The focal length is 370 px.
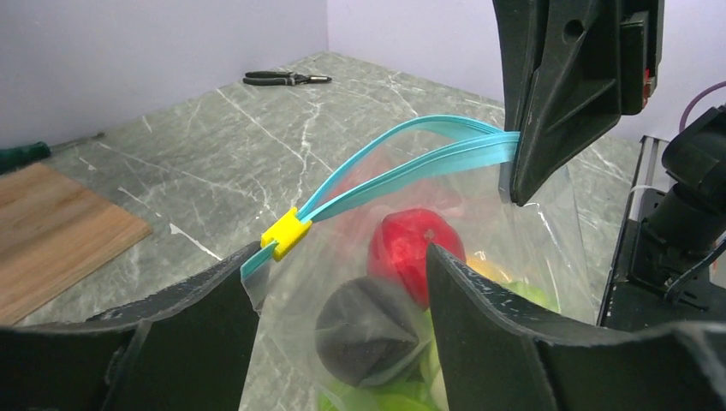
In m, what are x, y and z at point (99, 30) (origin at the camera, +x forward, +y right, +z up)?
(0.522, -0.375, 0.254)

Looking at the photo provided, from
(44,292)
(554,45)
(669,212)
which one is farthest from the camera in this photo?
(669,212)

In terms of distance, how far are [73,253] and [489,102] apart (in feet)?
2.28

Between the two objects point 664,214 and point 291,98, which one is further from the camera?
point 291,98

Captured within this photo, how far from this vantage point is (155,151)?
1.767 ft

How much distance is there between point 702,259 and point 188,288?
0.50 meters

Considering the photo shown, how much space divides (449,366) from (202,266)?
333 millimetres

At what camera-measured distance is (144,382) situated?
64mm

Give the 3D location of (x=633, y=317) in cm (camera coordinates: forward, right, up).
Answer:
(35.2, 26.2, -10.5)

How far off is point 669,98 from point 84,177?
87.8 cm

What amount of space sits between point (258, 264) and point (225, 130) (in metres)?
0.52

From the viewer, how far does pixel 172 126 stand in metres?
0.60

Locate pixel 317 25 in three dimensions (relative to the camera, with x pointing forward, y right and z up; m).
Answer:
(0.868, -0.106, 0.431)

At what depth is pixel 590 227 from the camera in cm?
45.4

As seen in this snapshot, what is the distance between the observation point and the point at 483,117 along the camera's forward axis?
0.67 meters

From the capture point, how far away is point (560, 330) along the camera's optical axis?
66 mm

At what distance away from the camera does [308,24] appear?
0.85 meters

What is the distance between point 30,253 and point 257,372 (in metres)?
0.27

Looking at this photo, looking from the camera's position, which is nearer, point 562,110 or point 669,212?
point 562,110

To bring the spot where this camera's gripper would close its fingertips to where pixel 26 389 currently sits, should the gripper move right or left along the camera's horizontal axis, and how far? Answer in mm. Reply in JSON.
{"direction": "left", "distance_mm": 36}

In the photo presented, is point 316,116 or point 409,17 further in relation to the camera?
point 409,17

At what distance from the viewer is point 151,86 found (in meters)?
0.61

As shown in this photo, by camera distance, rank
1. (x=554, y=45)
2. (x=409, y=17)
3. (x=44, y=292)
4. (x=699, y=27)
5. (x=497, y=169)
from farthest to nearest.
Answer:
(x=409, y=17) → (x=699, y=27) → (x=44, y=292) → (x=497, y=169) → (x=554, y=45)

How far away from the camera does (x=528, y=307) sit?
8.5 centimetres

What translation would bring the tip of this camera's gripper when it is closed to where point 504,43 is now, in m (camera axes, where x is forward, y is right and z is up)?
(0.035, 0.078, 0.100)

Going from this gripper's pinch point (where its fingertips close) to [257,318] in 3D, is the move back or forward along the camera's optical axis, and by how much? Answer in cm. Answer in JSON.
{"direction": "back", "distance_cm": 1.8}

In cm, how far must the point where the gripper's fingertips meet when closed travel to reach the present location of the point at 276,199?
33.5
